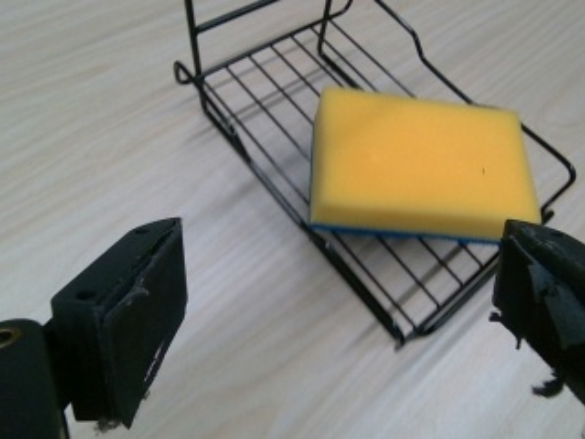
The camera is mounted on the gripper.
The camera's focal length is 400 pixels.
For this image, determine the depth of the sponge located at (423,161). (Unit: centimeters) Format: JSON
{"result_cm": 19.5}
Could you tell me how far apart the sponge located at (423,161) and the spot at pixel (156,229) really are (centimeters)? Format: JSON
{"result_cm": 14.7}
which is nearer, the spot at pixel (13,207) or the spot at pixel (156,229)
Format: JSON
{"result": "spot at pixel (156,229)"}
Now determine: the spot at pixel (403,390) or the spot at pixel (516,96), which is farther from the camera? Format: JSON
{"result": "spot at pixel (516,96)"}
